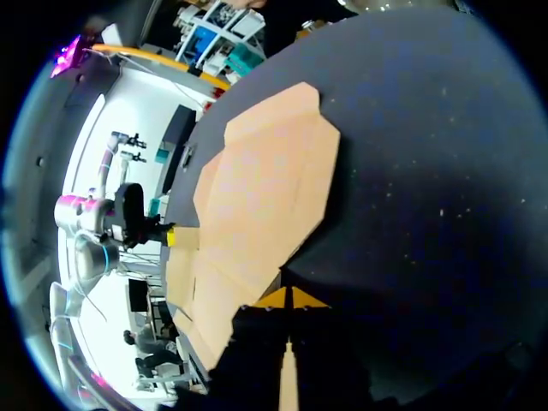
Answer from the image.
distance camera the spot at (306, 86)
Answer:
It's 14.1 centimeters away.
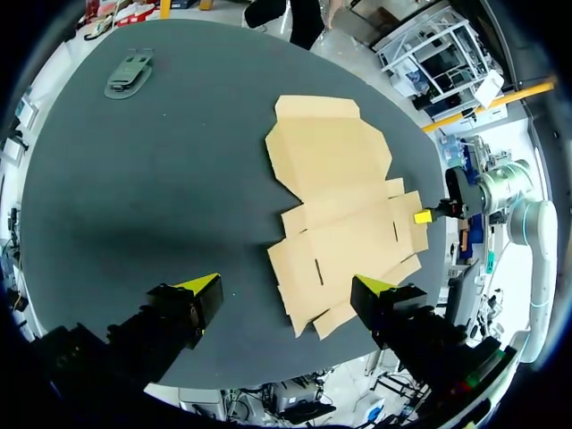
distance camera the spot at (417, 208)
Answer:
It's 35.6 centimeters away.
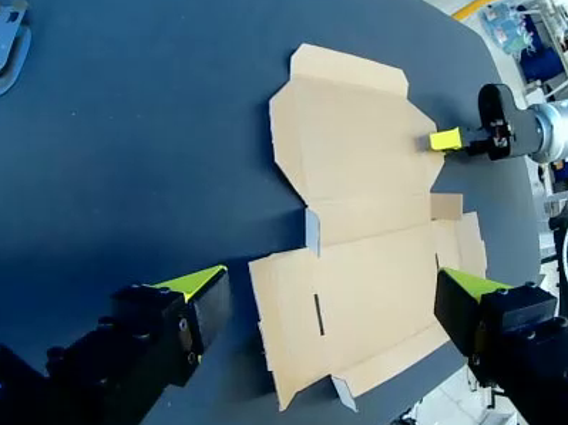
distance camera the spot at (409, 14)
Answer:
It's 42.1 centimeters away.
